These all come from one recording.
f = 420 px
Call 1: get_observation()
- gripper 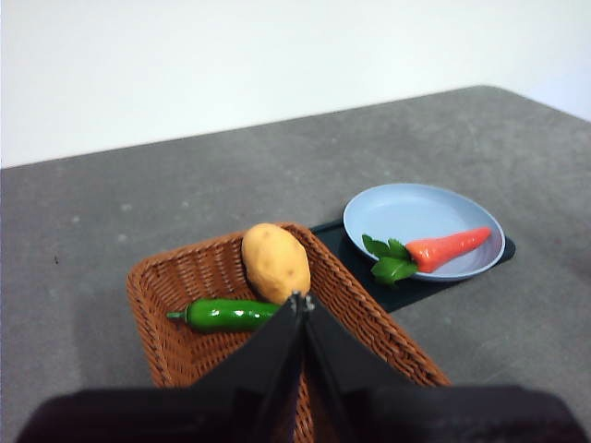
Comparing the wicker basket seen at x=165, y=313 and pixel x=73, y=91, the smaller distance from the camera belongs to the wicker basket seen at x=165, y=313.
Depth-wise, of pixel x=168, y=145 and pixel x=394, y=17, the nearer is pixel x=168, y=145.
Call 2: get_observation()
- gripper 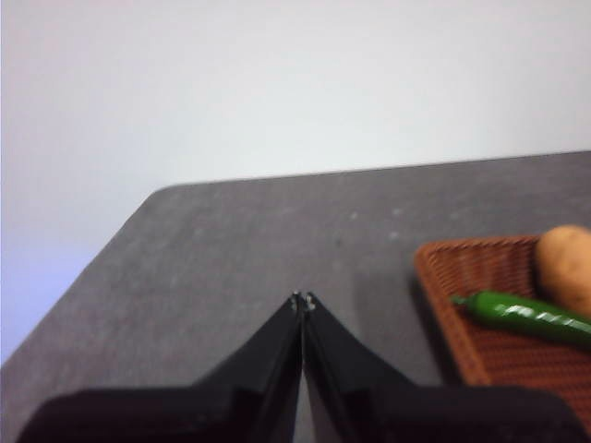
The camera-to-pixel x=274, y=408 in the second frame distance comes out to 8.2 centimeters.
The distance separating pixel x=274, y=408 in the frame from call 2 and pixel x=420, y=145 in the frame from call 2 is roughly 75.6 centimeters.
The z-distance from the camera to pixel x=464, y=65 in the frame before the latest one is 104.9 centimeters.
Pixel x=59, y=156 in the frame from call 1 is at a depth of 69.8 centimeters.
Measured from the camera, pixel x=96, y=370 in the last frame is 39.0 centimeters away.
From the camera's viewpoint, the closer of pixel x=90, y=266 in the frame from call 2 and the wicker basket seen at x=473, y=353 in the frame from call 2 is the wicker basket seen at x=473, y=353 in the frame from call 2.
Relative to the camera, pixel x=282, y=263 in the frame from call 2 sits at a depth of 52.6 centimeters.
